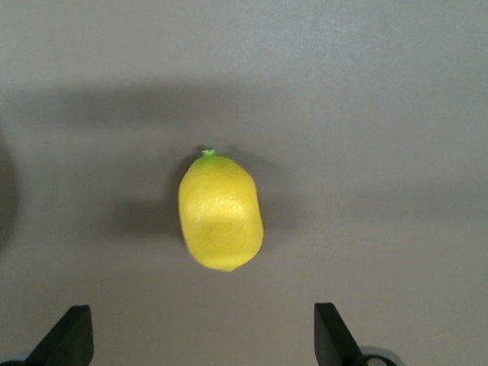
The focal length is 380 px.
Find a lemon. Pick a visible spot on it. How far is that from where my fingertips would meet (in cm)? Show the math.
Where the fingertips would meet: pixel (203, 308), depth: about 16.4 cm
Lemon: pixel (221, 213), depth: about 25.6 cm
Forward = object depth - fingertip depth = 25.6 - 16.4 = 9.2 cm
Right of the fingertips: about 0.6 cm
Down from the fingertips: about -3.1 cm
Straight-line distance = sqrt(forward^2 + right^2 + down^2) = sqrt(9.2^2 + 0.6^2 + (-3.1)^2) = 9.7 cm
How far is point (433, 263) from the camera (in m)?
0.330
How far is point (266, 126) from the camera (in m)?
0.299
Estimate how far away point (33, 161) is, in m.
0.307
